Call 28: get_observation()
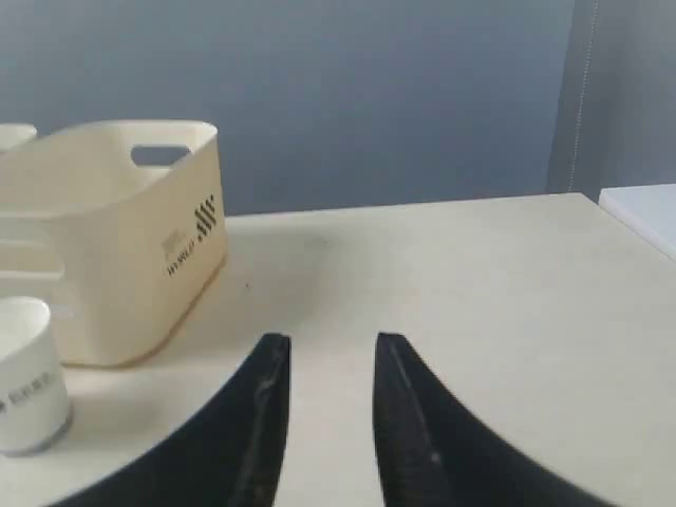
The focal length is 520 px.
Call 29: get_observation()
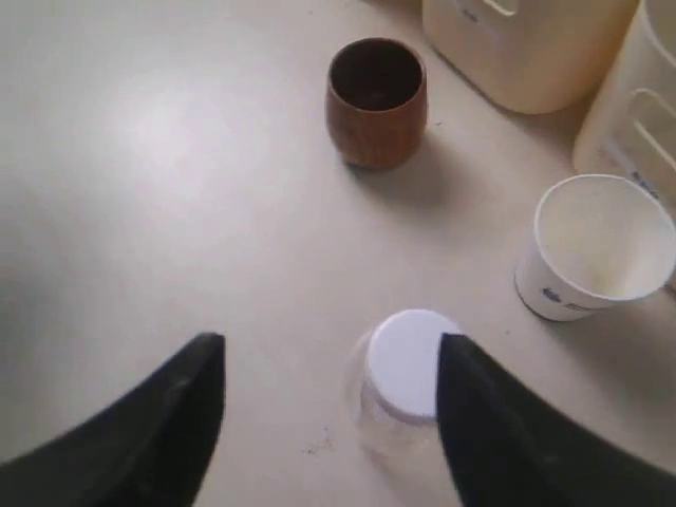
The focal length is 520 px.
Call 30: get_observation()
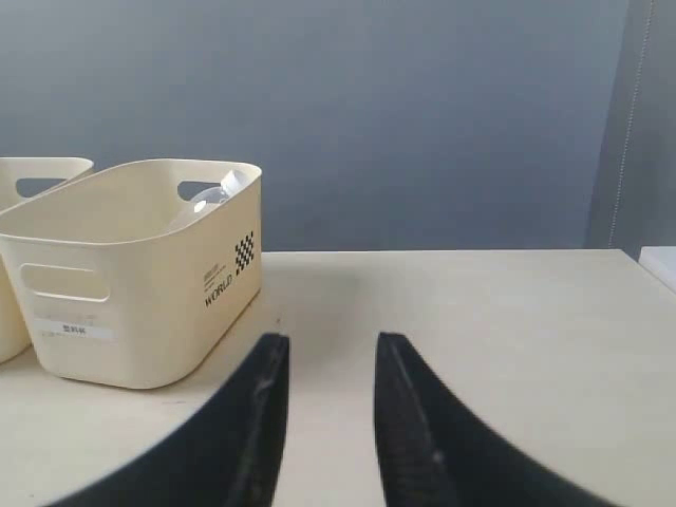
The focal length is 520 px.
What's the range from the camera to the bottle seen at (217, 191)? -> 613 millimeters.
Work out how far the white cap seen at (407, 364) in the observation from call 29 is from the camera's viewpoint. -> 190 millimeters.
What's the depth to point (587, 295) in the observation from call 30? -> 590 millimeters.
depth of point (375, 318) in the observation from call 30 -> 550 millimeters.
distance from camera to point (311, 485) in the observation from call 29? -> 314 millimeters.
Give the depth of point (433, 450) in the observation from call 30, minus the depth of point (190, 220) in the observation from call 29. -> -325 millimeters.
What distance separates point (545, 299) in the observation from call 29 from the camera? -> 316 millimeters.
